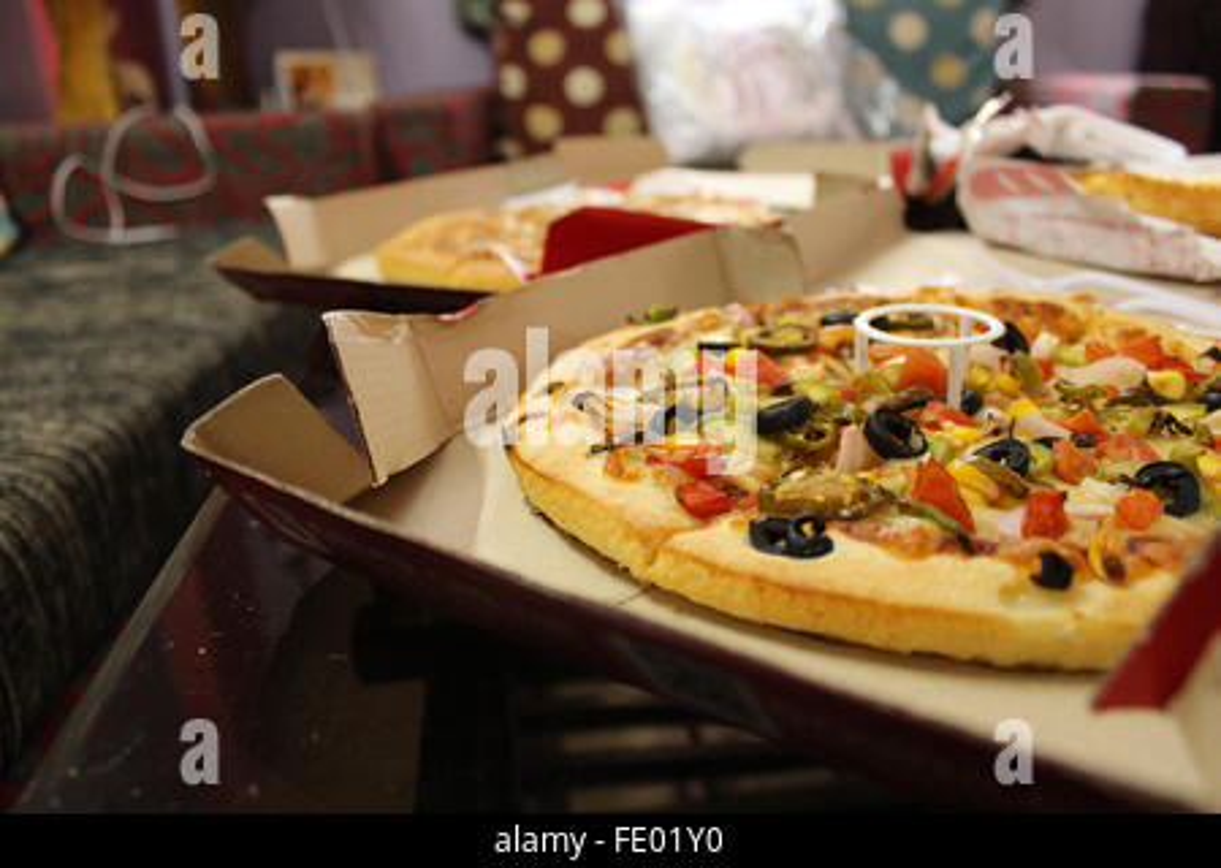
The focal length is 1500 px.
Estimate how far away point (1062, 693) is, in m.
0.453
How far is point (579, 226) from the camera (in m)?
0.781
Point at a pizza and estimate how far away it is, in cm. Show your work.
Location: (525, 237)
Endpoints: (378, 261), (769, 210)
Size in pixels = √((769 - 378)² + (261 - 210)²) = 394 px
True size ≈ 24.0 cm
Depth = focal length × true size / size in pixels = 1500 × 24.0 / 394 = 91.4 cm
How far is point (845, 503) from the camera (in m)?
0.522
